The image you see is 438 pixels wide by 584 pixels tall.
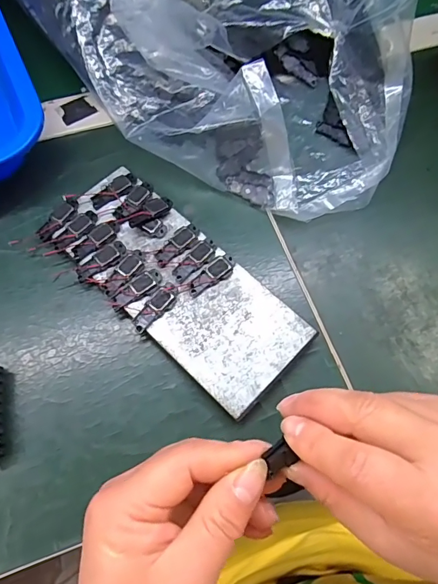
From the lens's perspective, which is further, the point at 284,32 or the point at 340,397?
the point at 284,32

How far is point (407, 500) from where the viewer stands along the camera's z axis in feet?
0.524

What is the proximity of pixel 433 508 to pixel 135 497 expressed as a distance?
115 millimetres

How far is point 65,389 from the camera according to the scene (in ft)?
0.905

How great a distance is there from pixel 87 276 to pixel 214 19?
24.1 cm

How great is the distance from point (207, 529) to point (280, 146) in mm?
248

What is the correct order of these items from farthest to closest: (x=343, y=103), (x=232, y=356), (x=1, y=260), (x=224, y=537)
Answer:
(x=343, y=103)
(x=1, y=260)
(x=232, y=356)
(x=224, y=537)

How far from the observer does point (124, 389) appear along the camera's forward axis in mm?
278

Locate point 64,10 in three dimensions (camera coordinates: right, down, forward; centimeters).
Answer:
(-11.8, -21.5, 32.6)

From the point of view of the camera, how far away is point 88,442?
0.868ft

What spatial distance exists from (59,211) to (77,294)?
6.6 cm

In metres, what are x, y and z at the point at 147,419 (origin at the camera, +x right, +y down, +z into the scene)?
(-0.045, 0.081, 0.270)

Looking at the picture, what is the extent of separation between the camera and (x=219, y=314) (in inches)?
11.42

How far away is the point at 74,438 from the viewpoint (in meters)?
0.265

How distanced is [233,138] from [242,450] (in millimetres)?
259

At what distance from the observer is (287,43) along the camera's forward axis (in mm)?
396

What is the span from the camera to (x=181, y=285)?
296mm

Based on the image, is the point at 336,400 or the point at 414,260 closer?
the point at 336,400

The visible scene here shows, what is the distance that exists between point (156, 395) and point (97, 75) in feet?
0.803

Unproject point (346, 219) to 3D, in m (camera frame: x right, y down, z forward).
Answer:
(0.099, -0.057, 0.333)

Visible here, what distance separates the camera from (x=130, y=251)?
0.997ft

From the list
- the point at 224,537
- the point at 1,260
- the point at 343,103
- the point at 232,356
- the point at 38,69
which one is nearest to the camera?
the point at 224,537

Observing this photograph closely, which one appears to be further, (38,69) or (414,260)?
(38,69)
